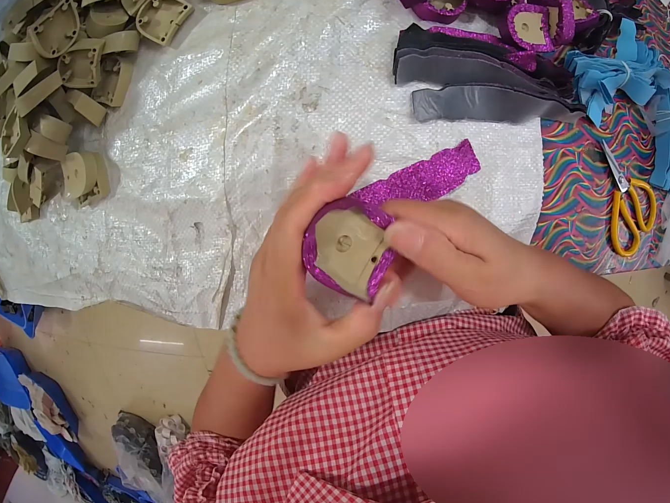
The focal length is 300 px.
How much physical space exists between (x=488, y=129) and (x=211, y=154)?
0.867 feet

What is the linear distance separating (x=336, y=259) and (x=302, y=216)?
3.2 centimetres

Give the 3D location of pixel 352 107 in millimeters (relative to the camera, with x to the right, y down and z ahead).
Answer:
(12, -128, 248)

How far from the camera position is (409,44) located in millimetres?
207

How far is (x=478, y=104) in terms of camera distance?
229 mm

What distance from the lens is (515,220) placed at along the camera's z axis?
25.1 centimetres

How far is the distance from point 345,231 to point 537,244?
246 mm

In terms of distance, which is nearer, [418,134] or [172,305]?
[418,134]

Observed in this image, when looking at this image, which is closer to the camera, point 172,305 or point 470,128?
point 470,128

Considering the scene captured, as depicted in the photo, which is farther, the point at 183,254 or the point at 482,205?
the point at 183,254

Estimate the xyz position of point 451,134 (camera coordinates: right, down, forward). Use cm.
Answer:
(10.4, -11.0, 25.1)

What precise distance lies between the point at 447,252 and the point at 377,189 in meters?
0.12

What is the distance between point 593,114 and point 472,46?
6.73 inches

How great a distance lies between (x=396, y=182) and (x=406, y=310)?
0.12m

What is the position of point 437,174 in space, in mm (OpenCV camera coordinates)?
(92, -70, 258)

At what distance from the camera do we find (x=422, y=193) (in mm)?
263

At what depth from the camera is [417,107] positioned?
241 mm

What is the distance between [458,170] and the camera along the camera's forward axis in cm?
25.5

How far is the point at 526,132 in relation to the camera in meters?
0.24

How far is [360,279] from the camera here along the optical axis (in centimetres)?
17.2

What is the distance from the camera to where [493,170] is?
251 millimetres
